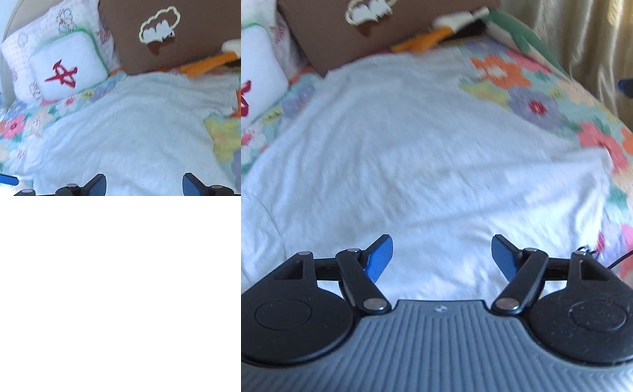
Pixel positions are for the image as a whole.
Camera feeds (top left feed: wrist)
Is the brown cushion at 195,4 at less than 20 centimeters from the camera? Answer in JSON.
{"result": false}

Is the checked pillow at 57,20 at less than 40 centimeters from the camera? Answer in JSON.
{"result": false}

Is pixel 218,81 at less than 32 centimeters from the camera? Answer in JSON.
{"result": false}

Is pixel 182,11 at less than 30 centimeters from the camera? Answer in JSON.
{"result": false}

Is pixel 20,71 at less than 60 centimeters from the camera? Answer in JSON.
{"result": false}

